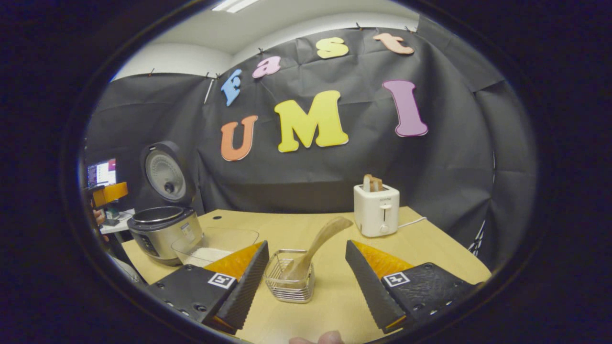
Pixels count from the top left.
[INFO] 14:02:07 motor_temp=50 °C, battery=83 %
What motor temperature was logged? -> The logged motor temperature was 50 °C.
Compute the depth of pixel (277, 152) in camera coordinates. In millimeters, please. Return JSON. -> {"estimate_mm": 793}
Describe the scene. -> A two-jawed gripper faces a light wooden table with a rice cooker, a toaster and a small wire basket holding a wooden utensil. Behind the table is a black cloth backdrop with colorful letters on it. The view is through a round fisheye lens.
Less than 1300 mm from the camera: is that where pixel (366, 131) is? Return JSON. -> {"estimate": true}
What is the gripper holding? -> The gripper doesn't appear to be holding anything; its jaws are open.
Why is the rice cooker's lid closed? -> It isn't; the lid is open.
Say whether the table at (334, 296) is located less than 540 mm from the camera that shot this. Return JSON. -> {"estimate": true}
